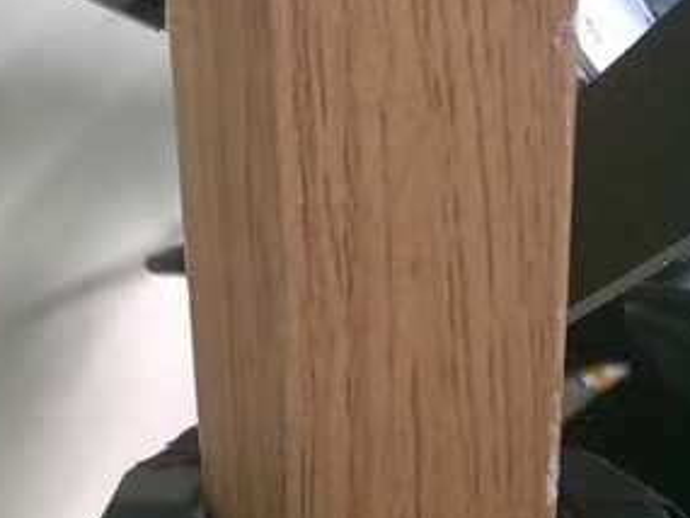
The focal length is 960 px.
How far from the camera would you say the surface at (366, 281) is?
Estimated at 7.3 centimeters.
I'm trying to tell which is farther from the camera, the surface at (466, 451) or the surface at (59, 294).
That would be the surface at (59, 294).
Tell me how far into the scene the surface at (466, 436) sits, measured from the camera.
It's 7.3 centimeters away.
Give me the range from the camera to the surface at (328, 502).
That's 7.2 centimeters.
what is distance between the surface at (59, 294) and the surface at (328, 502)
The distance is about 24.7 centimeters.
